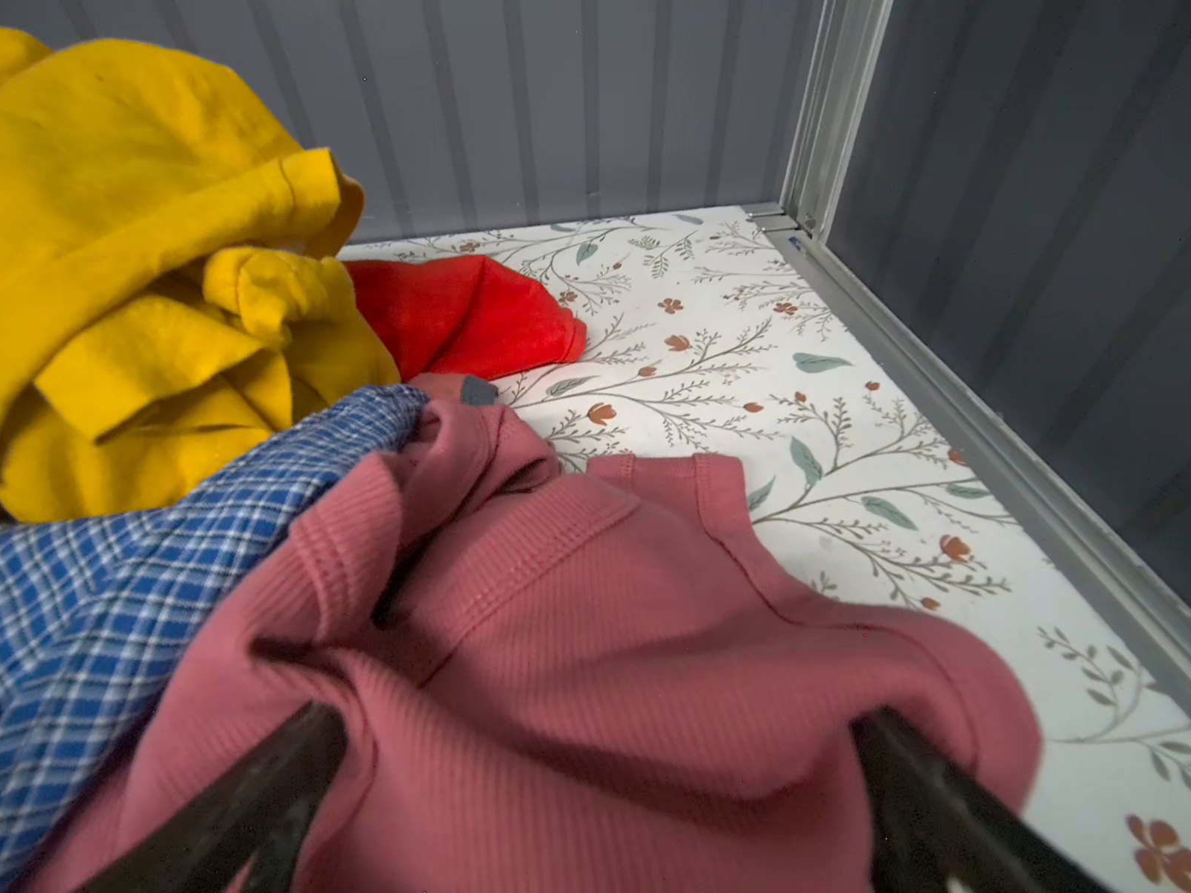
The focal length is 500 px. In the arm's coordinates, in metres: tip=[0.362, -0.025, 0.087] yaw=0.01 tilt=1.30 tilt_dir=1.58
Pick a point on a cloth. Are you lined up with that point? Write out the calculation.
Cloth: pixel (135, 321)
Going straight down, the gripper lands at: (597, 827)
Offset right in the image ≈ -0.109 m
Offset up in the image ≈ 0.072 m
Image right, in the arm's axes = (cos(yaw), sin(yaw)) = (cos(0.01), sin(0.01)) = (1.000, 0.010)
Image up, in the arm's axes = (-sin(yaw), cos(yaw)) = (-0.010, 1.000)
Move = offset right * image right + offset up * image up = -0.109 * (1.000, 0.010) + 0.072 * (-0.010, 1.000) = (-0.110, 0.071) m
Goal = tip + move = (0.362, -0.025) + (-0.110, 0.071) = (0.252, 0.046) m
Distance to move = sqrt((-0.110)^2 + 0.071^2) = 0.131 m
Lined up (within 0.02 m)? 0.131 >= 0.02, so no
